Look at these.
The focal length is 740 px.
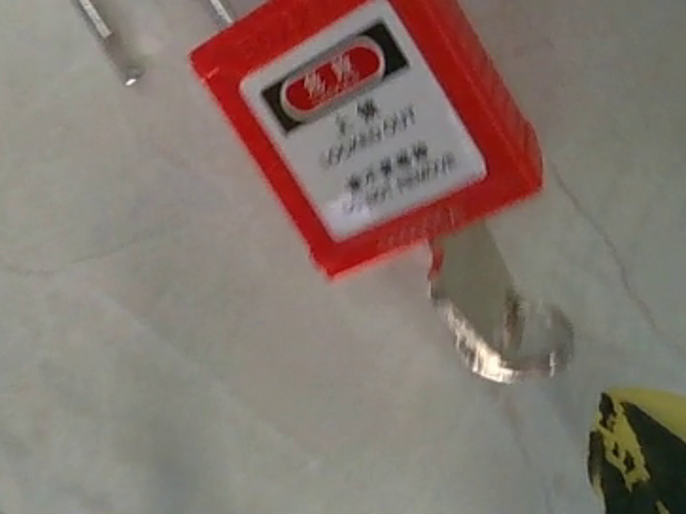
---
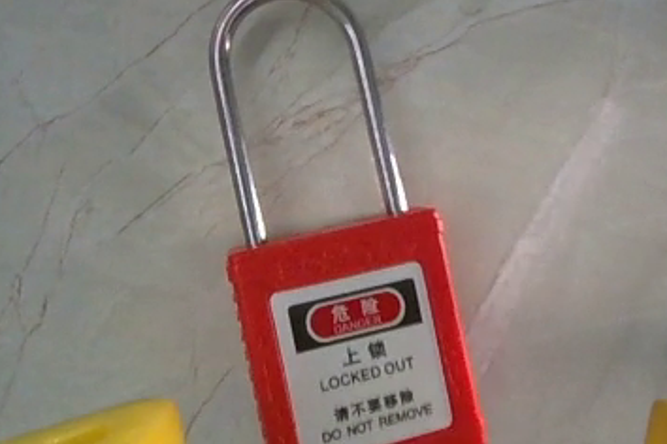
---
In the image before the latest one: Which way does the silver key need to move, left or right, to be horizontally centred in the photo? Left.
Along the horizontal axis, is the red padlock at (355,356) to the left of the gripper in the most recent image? Yep.
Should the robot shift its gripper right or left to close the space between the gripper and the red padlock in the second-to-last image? Right.
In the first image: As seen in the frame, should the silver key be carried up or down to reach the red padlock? Up.
